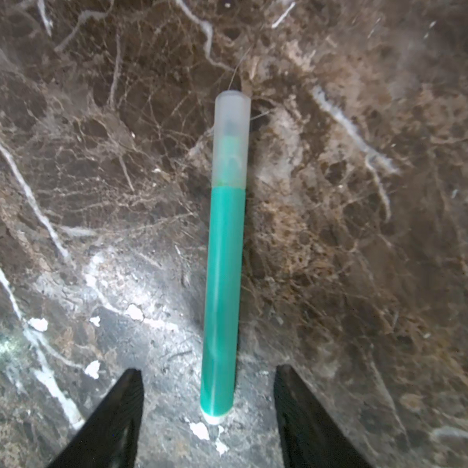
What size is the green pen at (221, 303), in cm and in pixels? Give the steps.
Actual size ≈ 13.3 cm
Edges: (215, 423), (233, 90)
Size in the image = sqrt((233 - 215)^2 + (423 - 90)^2) = 333 px
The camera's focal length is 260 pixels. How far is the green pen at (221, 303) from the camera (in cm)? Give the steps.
Distance from the camera = focal length * actual size / size in the image = 260 * 13.3 / 333 = 10.4 cm
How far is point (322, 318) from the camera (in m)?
0.117
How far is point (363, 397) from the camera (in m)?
0.116
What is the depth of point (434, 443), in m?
0.111
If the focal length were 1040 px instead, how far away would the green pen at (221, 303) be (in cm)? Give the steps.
Distance from the camera = focal length * actual size / size in the image = 1040 * 13.3 / 333 = 41.5 cm
